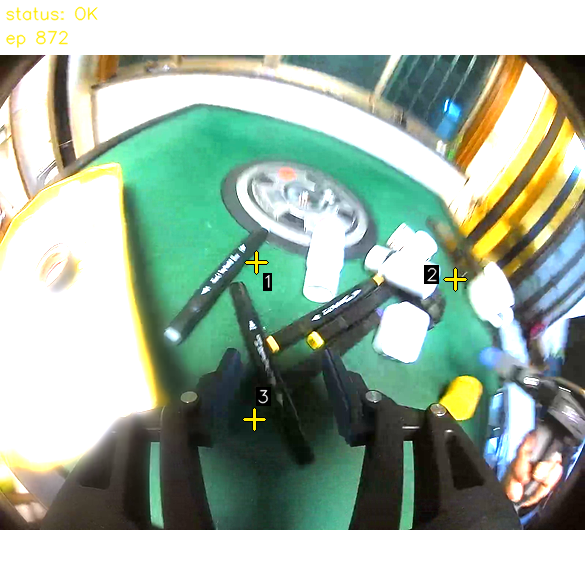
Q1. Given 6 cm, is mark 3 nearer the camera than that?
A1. no

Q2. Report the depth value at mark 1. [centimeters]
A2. 20.9 cm

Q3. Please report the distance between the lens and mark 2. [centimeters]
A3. 31.4 cm

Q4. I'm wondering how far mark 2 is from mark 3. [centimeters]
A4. 39.0 cm

